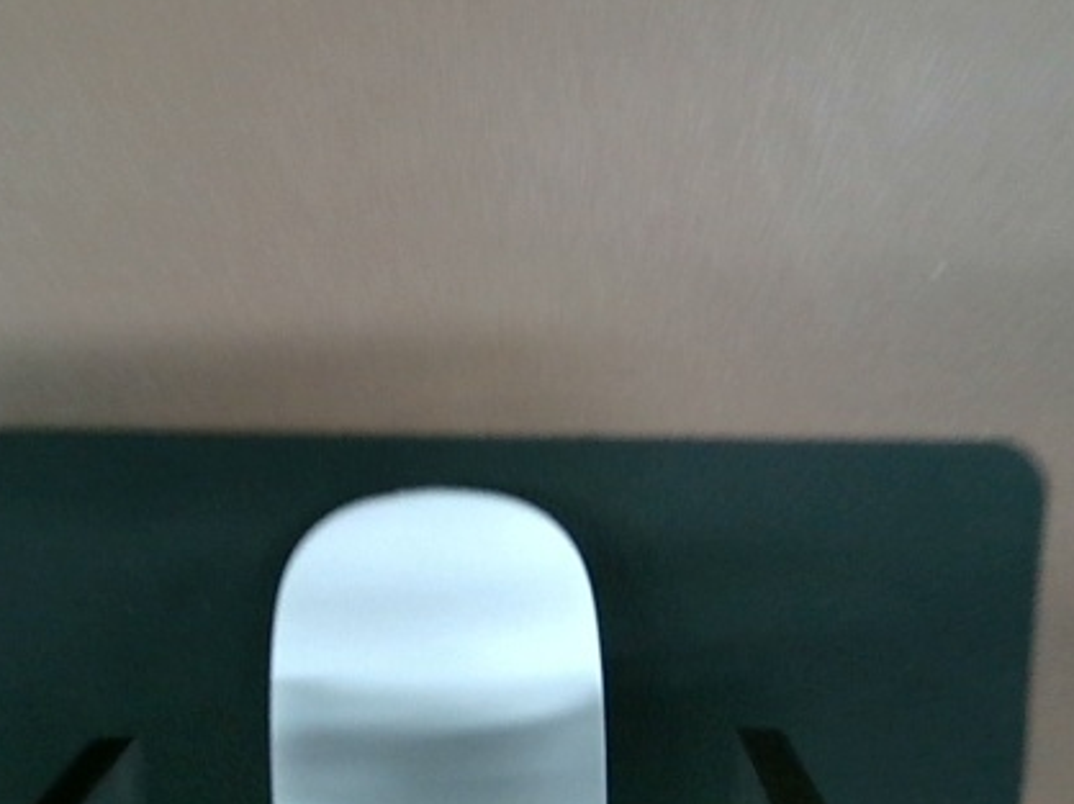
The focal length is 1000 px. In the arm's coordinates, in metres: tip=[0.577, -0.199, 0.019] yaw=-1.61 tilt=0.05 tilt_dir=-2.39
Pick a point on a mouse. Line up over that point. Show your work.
Mouse: at (440, 738)
Going straight down, the gripper lands at: (445, 730)
Error right in the picture: about -0.001 m
Error up in the picture: about -0.002 m
Picture right, in the arm's axes = (cos(yaw), sin(yaw)) = (cos(-1.61), sin(-1.61)) = (-0.039, -0.999)
Picture up, in the arm's axes = (-sin(yaw), cos(yaw)) = (0.999, -0.039)
Move = error right * picture right + error up * picture up = -0.001 * (-0.039, -0.999) + (-0.002) * (0.999, -0.039) = (-0.002, 0.001) m
Target = tip + move = (0.577, -0.199) + (-0.002, 0.001) = (0.575, -0.198) m
Distance to move = sqrt((-0.002)^2 + 0.001^2) = 0.002 m
Lined up already (within 0.02 m)? 0.002 < 0.02, so yes
